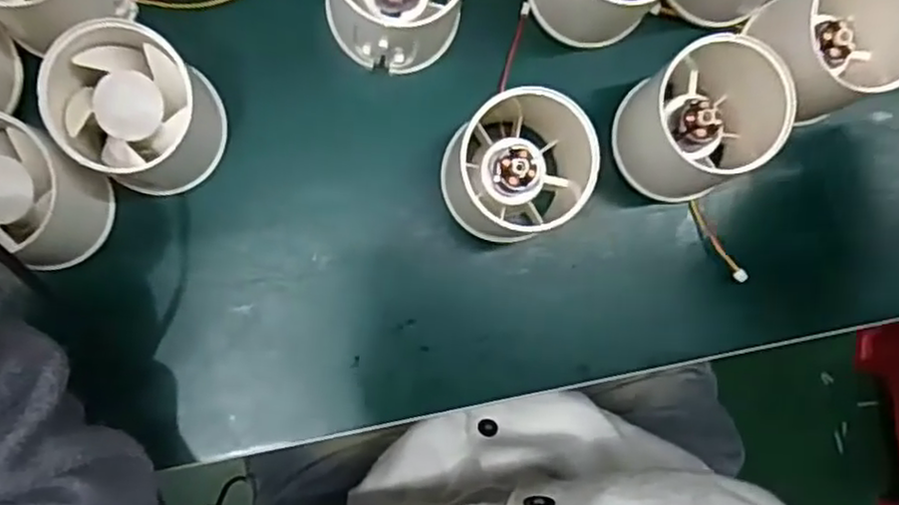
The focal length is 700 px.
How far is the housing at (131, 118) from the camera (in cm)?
26.6
